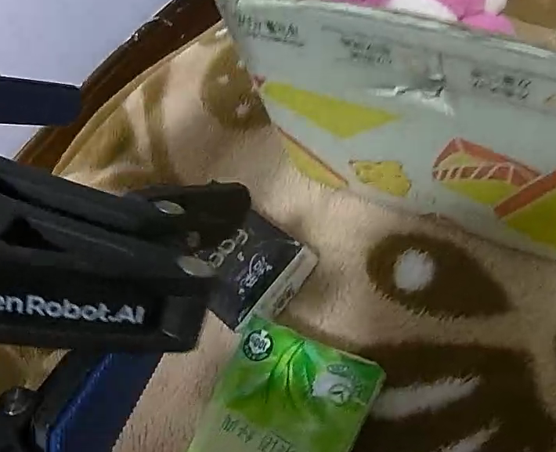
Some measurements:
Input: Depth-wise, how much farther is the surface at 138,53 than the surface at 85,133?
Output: around 0.631m
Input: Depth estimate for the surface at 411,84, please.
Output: around 0.124m
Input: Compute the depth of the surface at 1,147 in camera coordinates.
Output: around 0.936m
